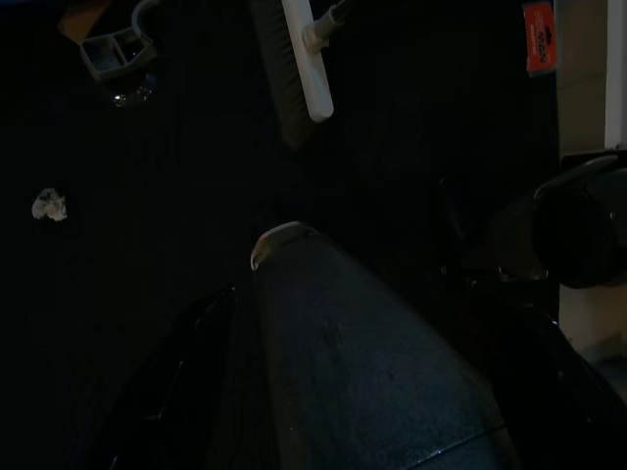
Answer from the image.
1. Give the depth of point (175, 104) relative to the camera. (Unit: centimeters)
51.0cm
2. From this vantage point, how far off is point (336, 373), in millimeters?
116mm
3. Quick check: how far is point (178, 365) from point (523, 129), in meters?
0.657m
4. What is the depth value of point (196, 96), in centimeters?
51.2cm
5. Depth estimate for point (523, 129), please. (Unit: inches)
23.5in
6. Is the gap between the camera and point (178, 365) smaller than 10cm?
Yep
